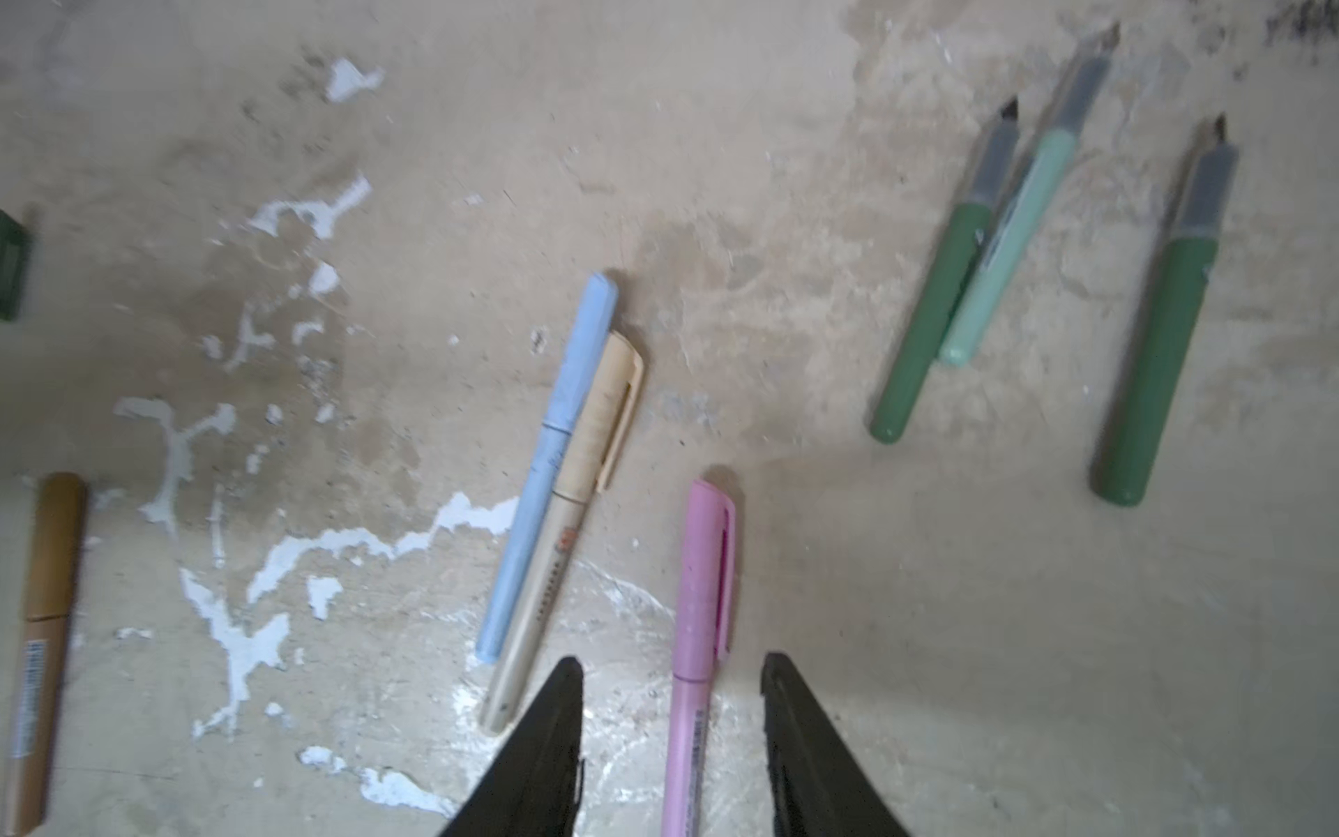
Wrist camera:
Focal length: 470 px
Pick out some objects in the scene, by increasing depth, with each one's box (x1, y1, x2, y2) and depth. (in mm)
1. dark green pen: [1094, 116, 1239, 506]; 140 mm
2. pink pen: [661, 481, 736, 837]; 152 mm
3. light green pen: [939, 24, 1119, 366]; 153 mm
4. dark green pen: [870, 98, 1019, 444]; 156 mm
5. beige pen: [481, 331, 644, 734]; 169 mm
6. blue pen: [475, 273, 618, 663]; 170 mm

